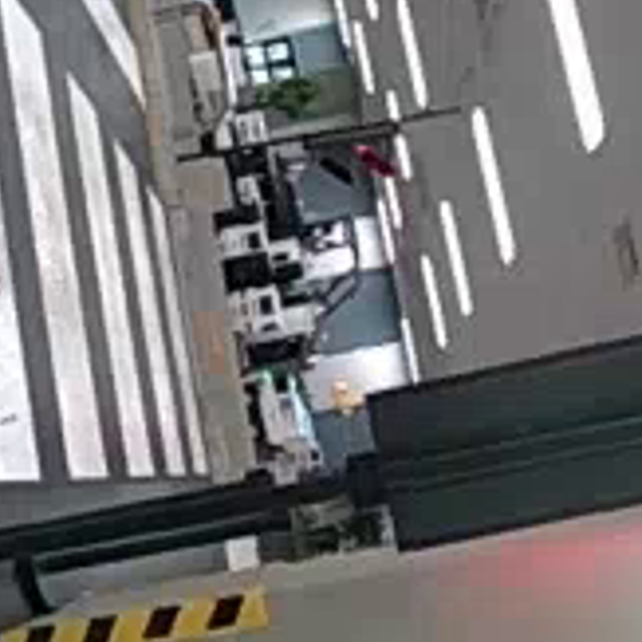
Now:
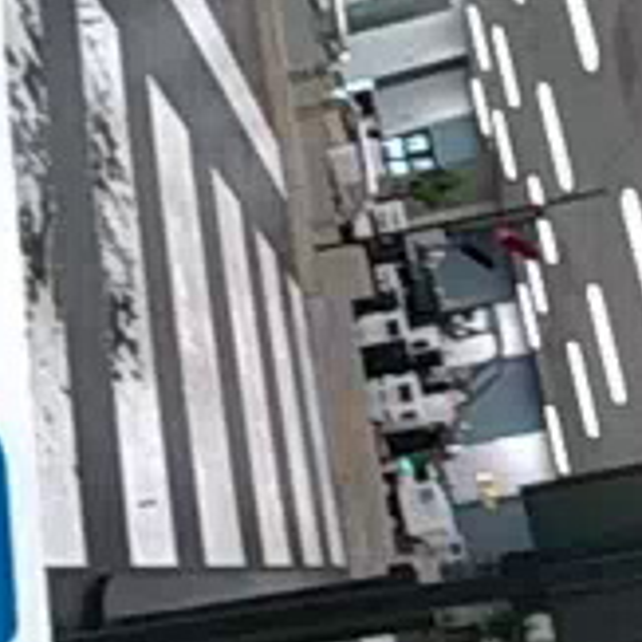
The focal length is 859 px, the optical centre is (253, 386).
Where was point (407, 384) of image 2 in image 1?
[268, 296]
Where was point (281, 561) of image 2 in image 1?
[145, 471]
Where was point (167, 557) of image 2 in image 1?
[31, 472]
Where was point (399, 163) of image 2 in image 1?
[260, 71]
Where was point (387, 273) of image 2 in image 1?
[248, 186]
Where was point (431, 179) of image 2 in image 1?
[292, 89]
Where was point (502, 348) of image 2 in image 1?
[360, 261]
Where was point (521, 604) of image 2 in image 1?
[362, 501]
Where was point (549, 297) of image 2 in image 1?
[404, 212]
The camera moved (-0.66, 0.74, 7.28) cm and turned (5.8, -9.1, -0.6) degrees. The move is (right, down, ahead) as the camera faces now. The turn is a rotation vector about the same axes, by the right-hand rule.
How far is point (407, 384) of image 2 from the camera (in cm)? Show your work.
In image 1: (268, 296)
Lens distortion: small
Corrected for the turn = (268, 296) rotated by (-5.8, 9.1, 0.6) degrees = (406, 384)
Disparity in x = 406 - 407 = -1 px, too small to triangulate
Depth by eye ≈ 967.2 cm
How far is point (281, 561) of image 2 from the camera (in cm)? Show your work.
In image 1: (145, 471)
Lens distortion: small
Corrected for the turn = (145, 471) rotated by (-5.8, 9.1, 0.6) degrees = (280, 559)
Disparity in y = 559 - 561 = -2 px, too small to triangulate
Depth by eye ≈ 462.4 cm
